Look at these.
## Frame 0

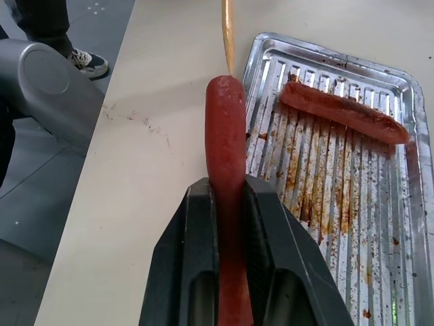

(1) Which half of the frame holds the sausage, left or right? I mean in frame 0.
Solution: Right
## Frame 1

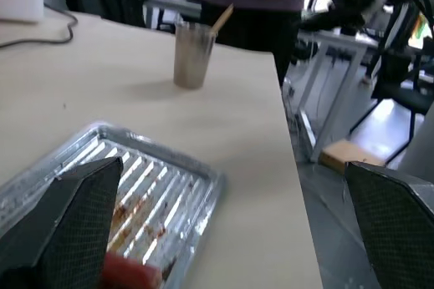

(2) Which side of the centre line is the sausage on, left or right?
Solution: Left
